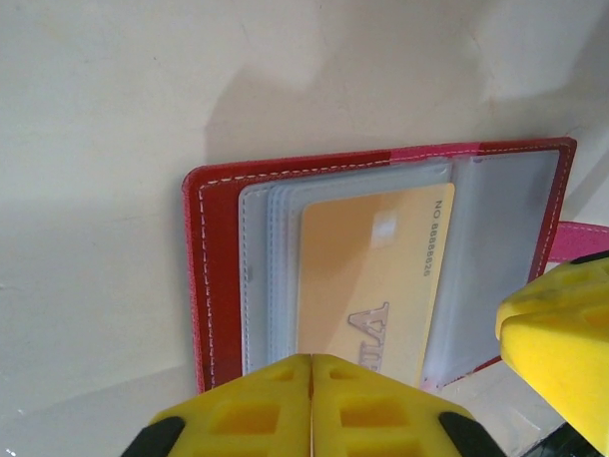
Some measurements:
What distance is the point at 266,243 from the camera at?
a: 9.7cm b: 19.8cm
Answer: a
How far is the point at 600,71 from where the picture was taken?
a: 16.6cm b: 6.3cm c: 3.9cm d: 10.3cm
Answer: a
What distance separates the point at 600,71 from the point at 266,243?
a: 16.9cm b: 9.2cm
Answer: a
Camera-to-point at 84,93 range?
a: 25.2cm b: 10.9cm c: 16.5cm d: 7.1cm
Answer: d
